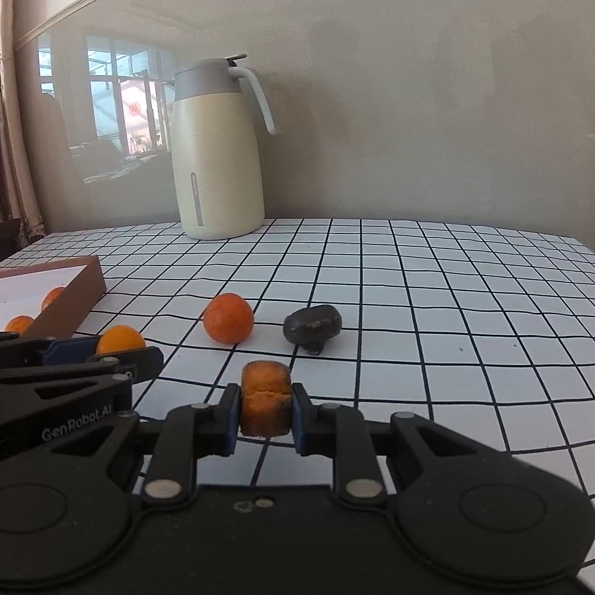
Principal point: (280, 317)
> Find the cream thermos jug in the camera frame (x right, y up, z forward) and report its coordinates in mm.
(-69, 207, 436)
